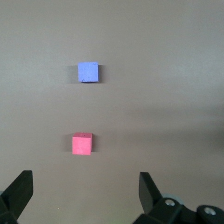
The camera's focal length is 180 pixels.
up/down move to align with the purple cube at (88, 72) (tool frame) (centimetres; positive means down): -16
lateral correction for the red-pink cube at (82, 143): left
